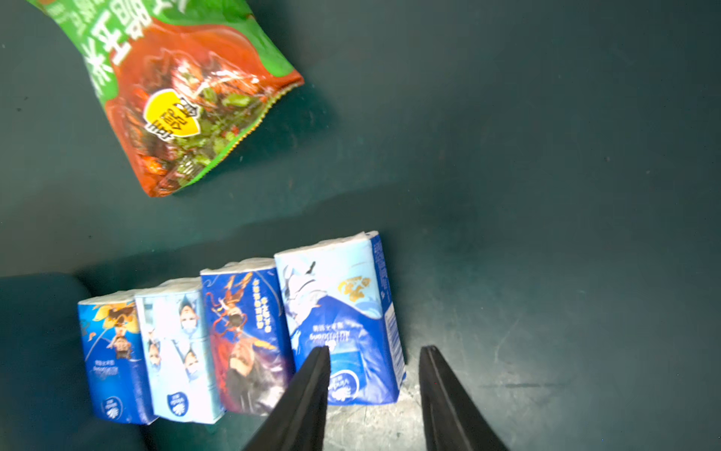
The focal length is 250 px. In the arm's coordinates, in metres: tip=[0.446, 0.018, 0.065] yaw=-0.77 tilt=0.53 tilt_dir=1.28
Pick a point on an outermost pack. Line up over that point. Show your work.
Outermost pack: pixel (343, 312)
Going straight down, the gripper lands at: (377, 340)
Gap right in the picture ~ -0.016 m
Gap up in the picture ~ 0.011 m
Picture right, in the arm's axes = (cos(yaw), sin(yaw)) = (cos(-0.77), sin(-0.77)) = (0.718, -0.696)
Picture up, in the arm's axes = (-sin(yaw), cos(yaw)) = (0.696, 0.718)
Move = gap right * picture right + gap up * picture up = -0.016 * (0.718, -0.696) + 0.011 * (0.696, 0.718) = (-0.004, 0.019) m
New position = tip + move = (0.446, 0.018) + (-0.004, 0.019) = (0.442, 0.037) m
Length of the move = sqrt((-0.004)**2 + 0.019**2) = 0.019 m
Lined up before the move (within 0.02 m)? 0.019 < 0.02, so yes
